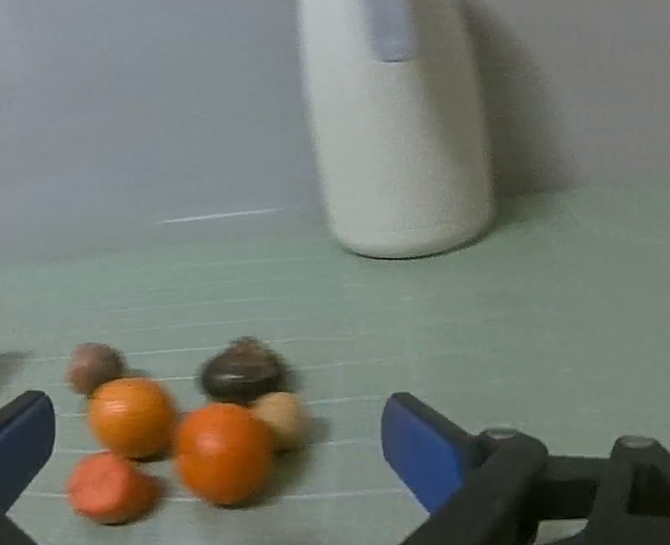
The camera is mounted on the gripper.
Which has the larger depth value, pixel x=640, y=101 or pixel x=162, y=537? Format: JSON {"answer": "pixel x=640, y=101"}
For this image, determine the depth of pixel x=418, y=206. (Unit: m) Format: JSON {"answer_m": 0.424}
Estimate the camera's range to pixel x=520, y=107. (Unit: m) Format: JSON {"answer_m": 0.521}
